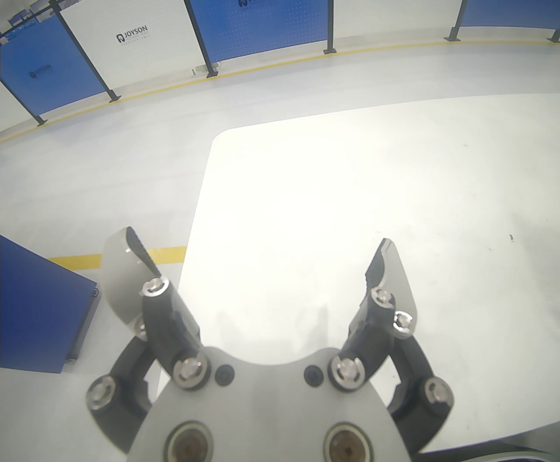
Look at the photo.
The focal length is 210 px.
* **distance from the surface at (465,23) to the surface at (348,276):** 354.3 cm
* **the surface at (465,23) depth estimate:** 196.9 cm
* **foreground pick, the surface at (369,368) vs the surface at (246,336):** The surface at (369,368)
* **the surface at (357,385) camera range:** 5.8 cm
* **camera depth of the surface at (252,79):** 236.1 cm
